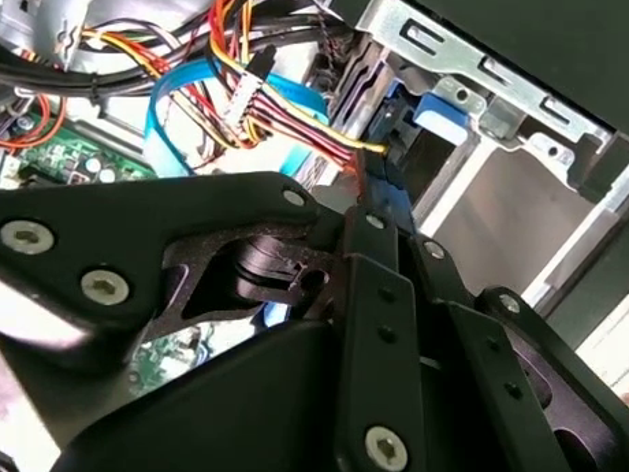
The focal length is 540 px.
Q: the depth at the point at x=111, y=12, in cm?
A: 29.6 cm
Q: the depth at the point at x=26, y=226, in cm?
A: 7.5 cm
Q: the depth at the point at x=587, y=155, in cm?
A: 16.1 cm
